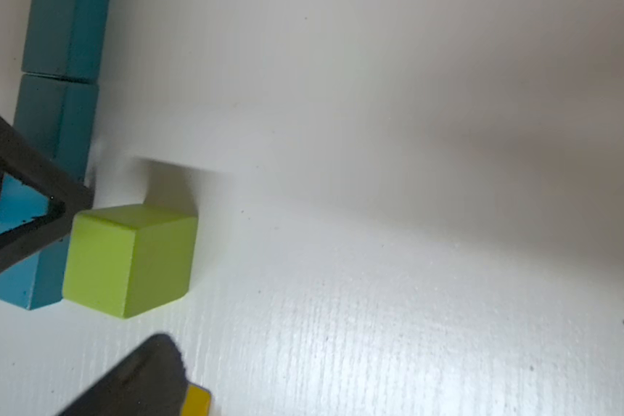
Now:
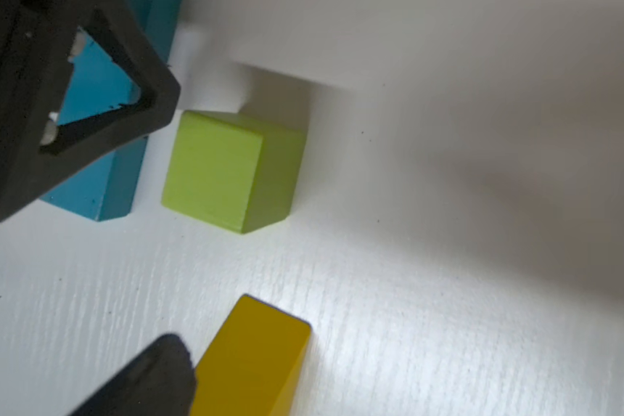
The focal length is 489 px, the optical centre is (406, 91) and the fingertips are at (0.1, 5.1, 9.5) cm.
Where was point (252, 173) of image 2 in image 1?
[129, 266]
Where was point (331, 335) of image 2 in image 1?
[233, 397]
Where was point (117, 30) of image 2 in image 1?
[16, 164]
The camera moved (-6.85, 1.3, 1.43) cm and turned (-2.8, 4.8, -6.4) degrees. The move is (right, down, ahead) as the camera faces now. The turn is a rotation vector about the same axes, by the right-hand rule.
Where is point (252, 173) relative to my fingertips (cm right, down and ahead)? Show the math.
Same point in image 1: (129, 266)
Lens distortion: small
With the camera's turn undone = (129, 266) rotated by (2.8, -4.8, 6.4) degrees = (59, 213)
Shift in x = 59 - 252 = -193 px
Pixels from centre = 59 - 406 = -347 px
Depth = (focal length · move right - pixels from centre · move ahead) / shift = (489 · (-6.85) - (-347) · 1.43) / (-193) = (-3349.65 - (-496.21)) / (-193) = -2853.44 / (-193) = 14.8 cm
Right of the camera ≈ -4.7 cm
Down from the camera ≈ 2.3 cm
Offset = (right, down, depth) - fingertips = (-4.7, 2.3, 14.8) - (0.1, 5.1, 9.5) = (-4.8, -2.8, 5.3) cm
Between the fingers? no
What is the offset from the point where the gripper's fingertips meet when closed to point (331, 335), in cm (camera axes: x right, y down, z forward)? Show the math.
Same point in image 1: (233, 397)
Lens distortion: small
With the camera's turn undone = (233, 397) rotated by (2.8, -4.8, 6.4) degrees = (159, 352)
Shift in x = 159 - 331 = -172 px
Pixels from centre = 159 - 406 = -247 px
Depth = (focal length · move right - pixels from centre · move ahead) / shift = (489 · (-6.85) - (-247) · 1.43) / (-172) = (-3349.65 - (-353.21)) / (-172) = -2996.44 / (-172) = 17.4 cm
Right of the camera ≈ -2.7 cm
Down from the camera ≈ 8.1 cm
Offset = (right, down, depth) - fingertips = (-2.7, 8.1, 17.4) - (0.1, 5.1, 9.5) = (-2.8, 3.0, 7.9) cm
Between the fingers? no
